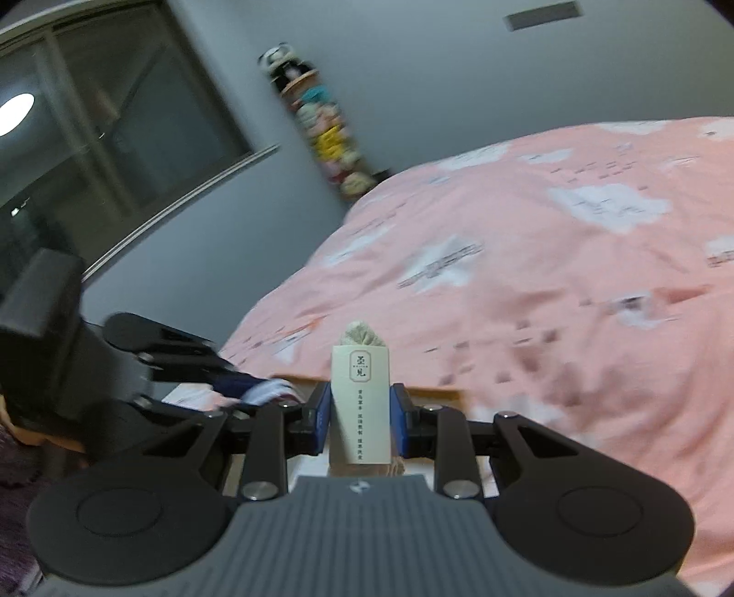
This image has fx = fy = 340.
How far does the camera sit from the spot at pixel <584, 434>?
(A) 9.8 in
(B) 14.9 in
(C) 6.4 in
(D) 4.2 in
(A) 9.8 in
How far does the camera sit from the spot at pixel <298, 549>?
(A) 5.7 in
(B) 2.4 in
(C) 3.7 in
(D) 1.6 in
(D) 1.6 in
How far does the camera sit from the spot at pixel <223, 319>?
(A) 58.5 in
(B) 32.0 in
(A) 58.5 in
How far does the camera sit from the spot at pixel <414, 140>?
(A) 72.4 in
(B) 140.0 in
(A) 72.4 in
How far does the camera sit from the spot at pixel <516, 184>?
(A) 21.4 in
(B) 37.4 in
(A) 21.4 in
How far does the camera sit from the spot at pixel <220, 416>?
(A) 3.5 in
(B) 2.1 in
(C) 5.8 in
(A) 3.5 in
